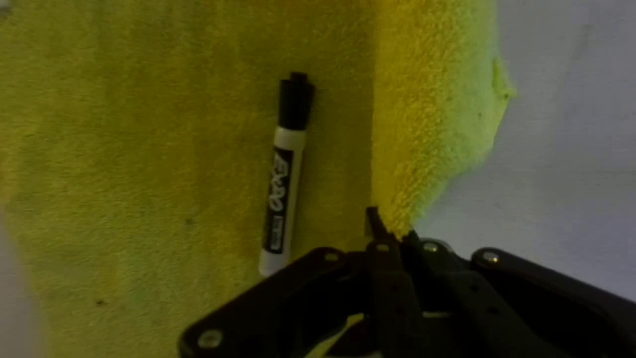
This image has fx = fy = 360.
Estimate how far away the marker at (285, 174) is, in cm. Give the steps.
Actual span ≈ 1.5 cm
Endpoints: (271, 173), (299, 176)
Apparent span = √((299 − 271)² + (176 − 173)²) = 28 px
Distance from the camera = focal length × actual span ÷ apparent span = 360 × 1.5 ÷ 28 = 19.3 cm
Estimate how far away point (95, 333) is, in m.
0.300
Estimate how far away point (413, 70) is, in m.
0.140
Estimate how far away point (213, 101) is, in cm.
20.8
